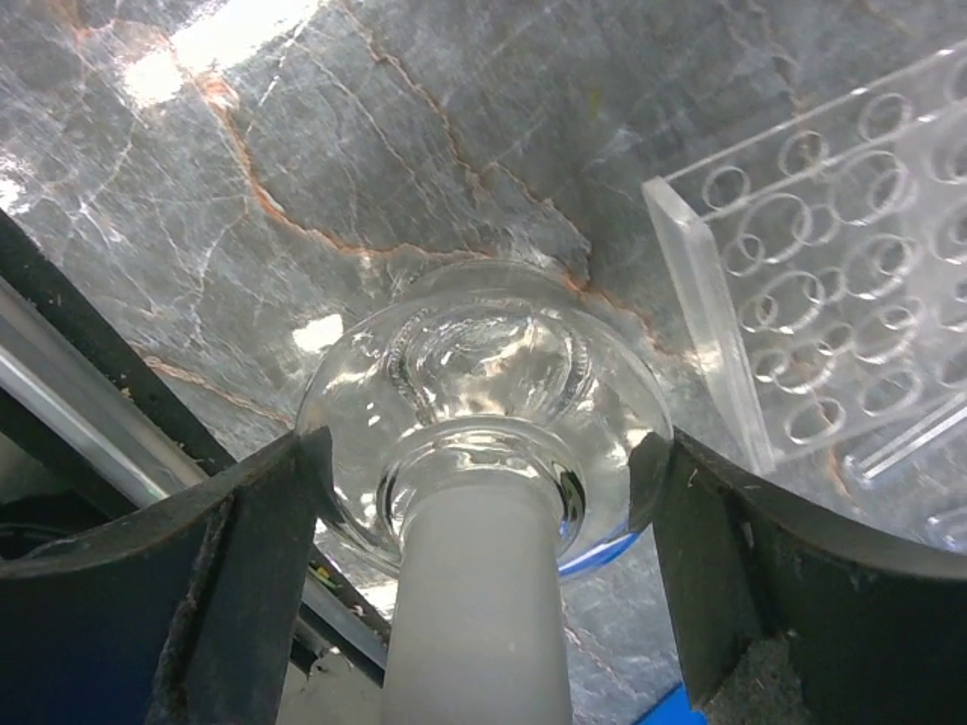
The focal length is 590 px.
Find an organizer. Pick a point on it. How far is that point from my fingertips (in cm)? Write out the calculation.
Where the fingertips would meet: pixel (485, 438), depth: about 14.9 cm
Organizer: pixel (813, 240), depth: about 14.0 cm
Forward = object depth - fingertip depth = 14.0 - 14.9 = -0.9 cm
Right of the fingertips: about 7.8 cm
Down from the fingertips: about -4.8 cm
Total distance = sqrt(forward^2 + right^2 + down^2) = sqrt((-0.9)^2 + 7.8^2 + (-4.8)^2) = 9.2 cm
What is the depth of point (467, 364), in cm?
11.4
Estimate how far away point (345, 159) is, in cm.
14.0
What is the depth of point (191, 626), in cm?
8.2
